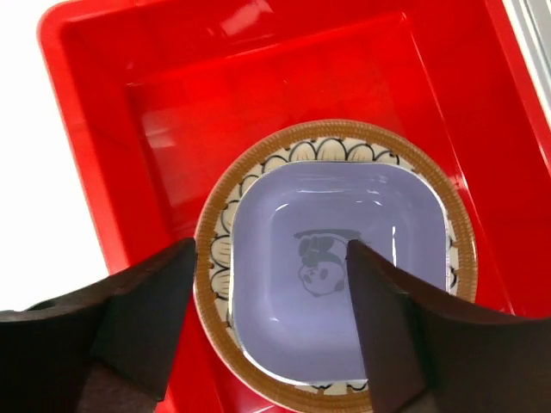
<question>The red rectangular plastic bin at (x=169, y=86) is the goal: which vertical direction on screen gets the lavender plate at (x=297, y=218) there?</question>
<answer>up</answer>
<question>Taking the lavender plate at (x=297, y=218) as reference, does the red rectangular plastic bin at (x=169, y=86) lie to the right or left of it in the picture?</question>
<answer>left</answer>
